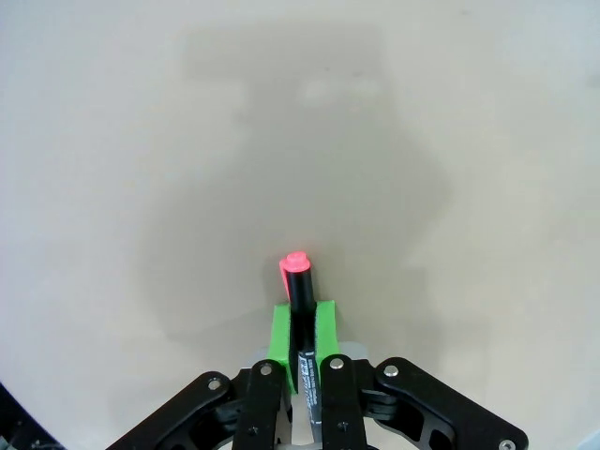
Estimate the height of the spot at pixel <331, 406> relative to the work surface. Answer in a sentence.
Measured up from the work surface, the spot at pixel <331, 406> is at 7.0 cm.

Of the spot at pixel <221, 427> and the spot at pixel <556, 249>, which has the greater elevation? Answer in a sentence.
The one that's higher is the spot at pixel <221, 427>.

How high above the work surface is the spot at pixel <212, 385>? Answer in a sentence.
Measured up from the work surface, the spot at pixel <212, 385> is at 5.6 cm.

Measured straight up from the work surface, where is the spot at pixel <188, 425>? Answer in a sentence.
Relative to the work surface, the height of the spot at pixel <188, 425> is 7.4 cm.

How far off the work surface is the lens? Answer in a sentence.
The lens's height over the work surface is 13.5 cm.

